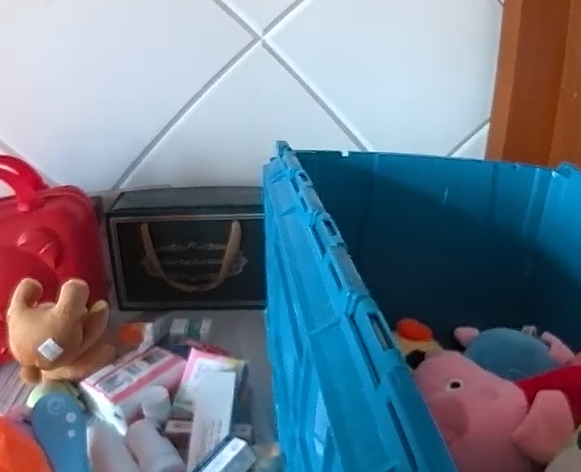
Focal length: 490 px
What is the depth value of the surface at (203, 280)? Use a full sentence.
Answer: The camera is separated from the surface at (203, 280) by 0.761 meters.
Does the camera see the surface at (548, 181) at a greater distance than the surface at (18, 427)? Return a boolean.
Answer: true
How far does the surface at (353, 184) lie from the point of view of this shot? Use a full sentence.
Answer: The estimated depth of the surface at (353, 184) from the camera is 0.581 meters.
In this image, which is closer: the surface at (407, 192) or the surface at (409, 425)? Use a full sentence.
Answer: Depth-wise, of the surface at (407, 192) and the surface at (409, 425), the nearer is the surface at (409, 425).
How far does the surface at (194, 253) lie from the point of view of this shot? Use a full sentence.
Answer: Along the camera's viewing axis, the surface at (194, 253) is 0.746 meters out.
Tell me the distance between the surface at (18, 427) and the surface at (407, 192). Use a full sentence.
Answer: The surface at (18, 427) and the surface at (407, 192) are 0.499 meters apart.
